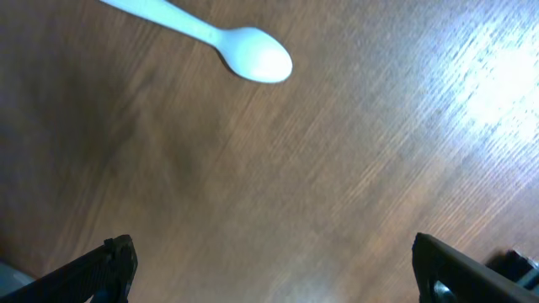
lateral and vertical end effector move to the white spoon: 0.3 inches left, then 2.1 inches up.
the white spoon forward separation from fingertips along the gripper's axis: 5.1 inches.
